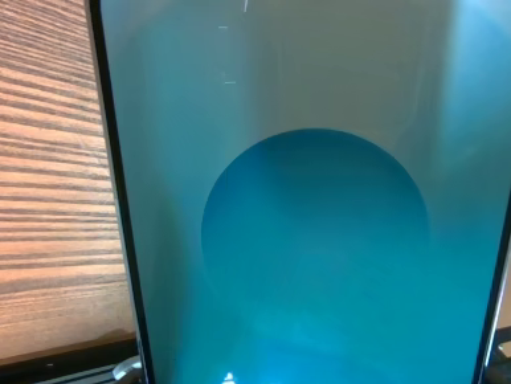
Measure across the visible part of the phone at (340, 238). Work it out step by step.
True span ~ 6.9 cm
Endpoints: (123, 238), (510, 238)
Span in pixels = 510 - 123 = 387 px
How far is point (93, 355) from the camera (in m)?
0.34
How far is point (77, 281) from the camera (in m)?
0.27
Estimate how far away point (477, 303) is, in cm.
8.1
